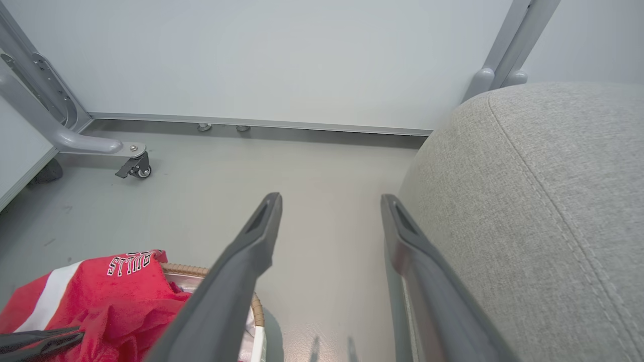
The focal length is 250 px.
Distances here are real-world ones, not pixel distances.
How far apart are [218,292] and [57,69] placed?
80.3cm

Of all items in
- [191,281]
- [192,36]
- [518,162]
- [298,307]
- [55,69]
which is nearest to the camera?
[518,162]

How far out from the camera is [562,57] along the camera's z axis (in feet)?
1.463

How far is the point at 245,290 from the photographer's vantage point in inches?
2.86

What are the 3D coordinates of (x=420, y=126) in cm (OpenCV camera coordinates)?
(24.0, -13.1, 59.5)

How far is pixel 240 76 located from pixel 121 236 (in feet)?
1.356

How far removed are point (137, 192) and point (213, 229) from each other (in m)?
0.224

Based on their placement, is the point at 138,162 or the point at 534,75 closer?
the point at 534,75

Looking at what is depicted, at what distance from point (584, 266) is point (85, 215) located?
30.52 inches

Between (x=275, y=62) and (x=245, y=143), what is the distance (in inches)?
10.00

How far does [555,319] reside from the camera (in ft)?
0.436

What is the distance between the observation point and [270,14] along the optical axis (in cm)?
43.2

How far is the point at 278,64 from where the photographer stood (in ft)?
1.646

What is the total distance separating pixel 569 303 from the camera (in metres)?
0.131

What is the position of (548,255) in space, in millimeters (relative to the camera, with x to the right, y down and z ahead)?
(142, 47, 148)

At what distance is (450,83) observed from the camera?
507 millimetres

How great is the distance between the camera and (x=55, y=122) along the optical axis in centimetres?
51.2

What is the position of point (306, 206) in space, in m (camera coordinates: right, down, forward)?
(-0.033, 0.058, 0.546)

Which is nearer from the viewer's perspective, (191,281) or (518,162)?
(518,162)

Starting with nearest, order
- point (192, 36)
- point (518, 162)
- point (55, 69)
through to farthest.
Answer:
point (518, 162) → point (192, 36) → point (55, 69)

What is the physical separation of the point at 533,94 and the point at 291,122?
1.568 ft

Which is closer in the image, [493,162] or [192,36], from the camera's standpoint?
[493,162]

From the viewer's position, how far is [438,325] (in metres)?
0.058
